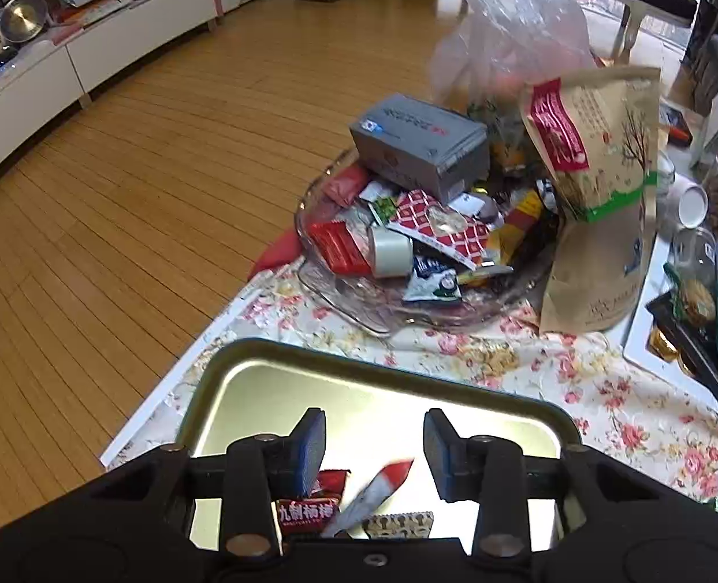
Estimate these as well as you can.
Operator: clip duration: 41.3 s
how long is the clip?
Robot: 41.3 s
Operator: Let me know the depth of point [682, 382]. In cm, please. Return JSON.
Robot: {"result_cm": 31.0}
Operator: How much distance separates the camera from the beige packet near [399, 525]? In cm, please. Return JSON.
Robot: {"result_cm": 27.5}
Operator: How far do you reckon the gold tray near [315, 387] is from point [682, 382]? In cm, please. Return JSON.
Robot: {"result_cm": 33.7}
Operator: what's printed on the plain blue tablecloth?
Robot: The tablecloth isn't plain blue, it's white with a pink and red floral print.
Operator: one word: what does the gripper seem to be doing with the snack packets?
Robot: sorting
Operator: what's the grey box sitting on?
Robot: the pile of packets in the glass bowl
